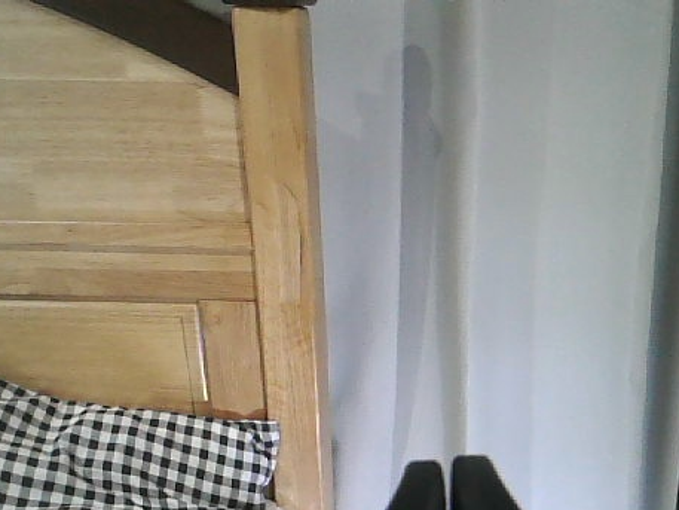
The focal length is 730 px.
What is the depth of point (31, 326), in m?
0.821
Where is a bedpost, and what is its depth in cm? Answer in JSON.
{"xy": [274, 43], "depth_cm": 69.7}
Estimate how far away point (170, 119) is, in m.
0.742
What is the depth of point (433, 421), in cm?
94.6
